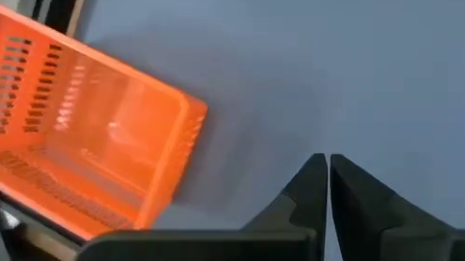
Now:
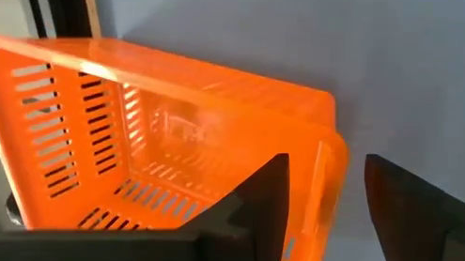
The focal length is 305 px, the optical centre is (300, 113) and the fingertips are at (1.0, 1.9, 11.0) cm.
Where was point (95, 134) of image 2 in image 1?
[36, 100]
